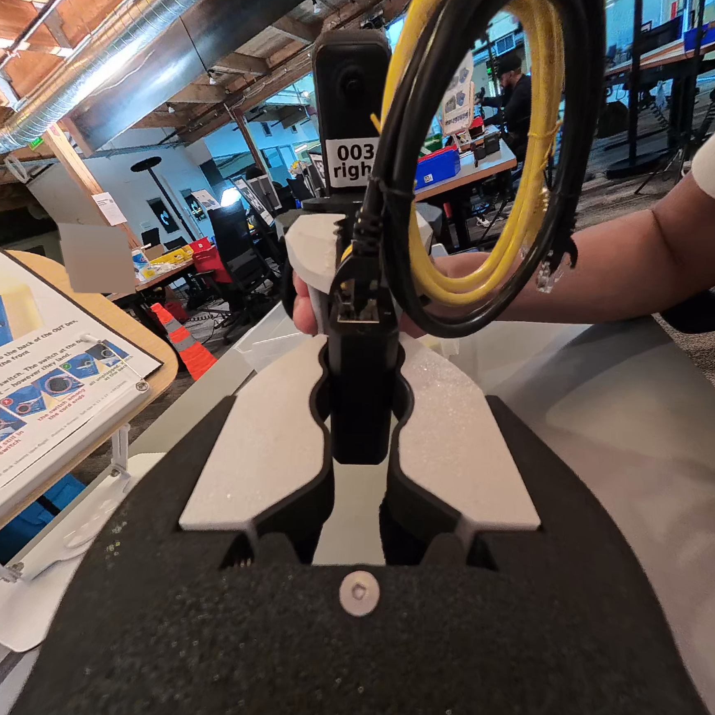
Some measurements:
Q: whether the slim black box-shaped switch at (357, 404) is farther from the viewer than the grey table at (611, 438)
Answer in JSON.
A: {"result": false}
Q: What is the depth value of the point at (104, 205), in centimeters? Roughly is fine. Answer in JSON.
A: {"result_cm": 507}
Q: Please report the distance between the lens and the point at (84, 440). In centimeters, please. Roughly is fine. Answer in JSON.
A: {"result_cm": 32}
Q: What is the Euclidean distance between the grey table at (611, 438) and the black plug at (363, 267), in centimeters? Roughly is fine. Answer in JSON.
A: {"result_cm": 27}
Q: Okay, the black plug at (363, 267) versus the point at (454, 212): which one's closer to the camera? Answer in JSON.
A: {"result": "black plug at (363, 267)"}
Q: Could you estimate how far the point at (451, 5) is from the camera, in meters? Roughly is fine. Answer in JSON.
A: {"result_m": 0.07}
